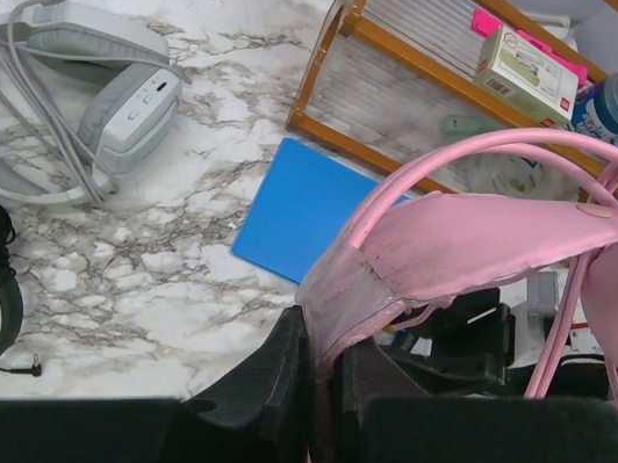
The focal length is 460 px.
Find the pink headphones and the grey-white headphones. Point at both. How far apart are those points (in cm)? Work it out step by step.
Pink headphones: at (501, 248), depth ≈ 12.3 cm
Grey-white headphones: at (85, 43), depth ≈ 39.3 cm
Offset across the image ≈ 33.0 cm
Depth offset = 39.3 − 12.3 = 27.0 cm
Straight-line distance = √(offset across the image² + depth offset²) = √(33.0² + 27.0²) = 42.6 cm
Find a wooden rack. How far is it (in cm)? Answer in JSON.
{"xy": [349, 17], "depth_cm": 41.6}
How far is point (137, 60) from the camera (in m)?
0.405
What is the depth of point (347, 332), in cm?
11.0
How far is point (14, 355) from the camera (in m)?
0.412
